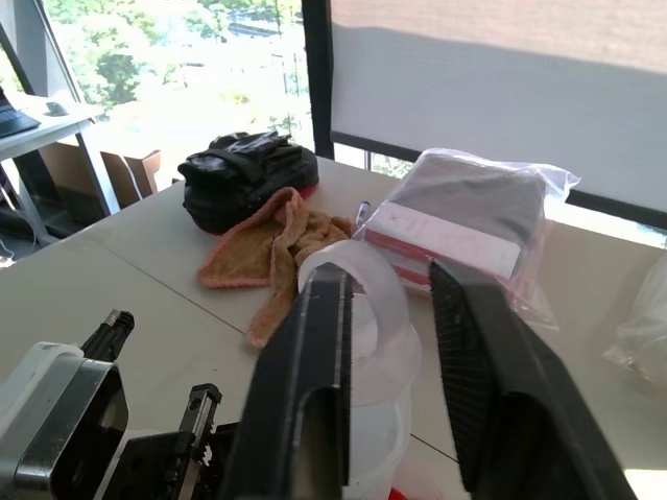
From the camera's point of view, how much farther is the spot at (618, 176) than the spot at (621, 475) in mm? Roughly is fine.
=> 693
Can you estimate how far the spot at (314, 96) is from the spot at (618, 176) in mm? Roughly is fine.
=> 709
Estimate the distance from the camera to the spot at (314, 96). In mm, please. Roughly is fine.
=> 1079
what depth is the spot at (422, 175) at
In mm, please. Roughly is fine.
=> 569
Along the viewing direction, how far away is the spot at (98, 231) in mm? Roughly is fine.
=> 626
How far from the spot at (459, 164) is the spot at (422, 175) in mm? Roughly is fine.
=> 68
